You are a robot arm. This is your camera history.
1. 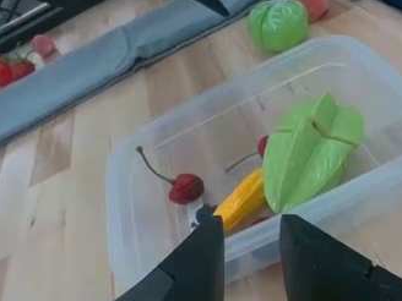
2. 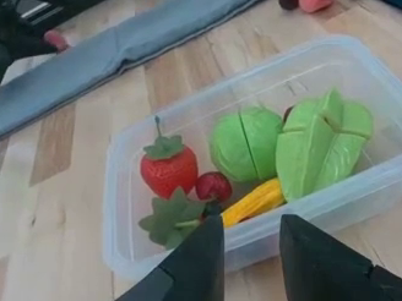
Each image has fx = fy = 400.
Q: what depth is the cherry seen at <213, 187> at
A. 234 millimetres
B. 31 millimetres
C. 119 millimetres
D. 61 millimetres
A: A.
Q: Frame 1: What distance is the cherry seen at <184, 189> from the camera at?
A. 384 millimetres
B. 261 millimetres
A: B.
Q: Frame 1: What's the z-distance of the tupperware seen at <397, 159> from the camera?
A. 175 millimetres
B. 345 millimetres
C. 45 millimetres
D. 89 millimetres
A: A.
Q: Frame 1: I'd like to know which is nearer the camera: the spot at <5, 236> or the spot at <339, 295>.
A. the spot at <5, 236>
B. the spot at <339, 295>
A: B.
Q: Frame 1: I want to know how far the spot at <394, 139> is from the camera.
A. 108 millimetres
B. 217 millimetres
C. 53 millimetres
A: B.
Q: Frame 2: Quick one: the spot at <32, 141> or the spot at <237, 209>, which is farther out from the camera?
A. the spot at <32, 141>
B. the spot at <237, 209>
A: A.
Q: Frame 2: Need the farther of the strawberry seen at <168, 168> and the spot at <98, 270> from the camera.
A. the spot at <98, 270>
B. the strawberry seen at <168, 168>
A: A.
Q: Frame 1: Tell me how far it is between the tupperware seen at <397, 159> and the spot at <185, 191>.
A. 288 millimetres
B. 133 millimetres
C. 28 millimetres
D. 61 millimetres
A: B.
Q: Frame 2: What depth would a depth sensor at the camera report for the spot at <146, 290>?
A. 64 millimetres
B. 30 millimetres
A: A.
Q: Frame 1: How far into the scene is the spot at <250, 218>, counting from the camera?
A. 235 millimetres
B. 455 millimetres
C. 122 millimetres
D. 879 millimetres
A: A.
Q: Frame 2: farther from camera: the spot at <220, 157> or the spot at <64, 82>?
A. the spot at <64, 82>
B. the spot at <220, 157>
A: A.
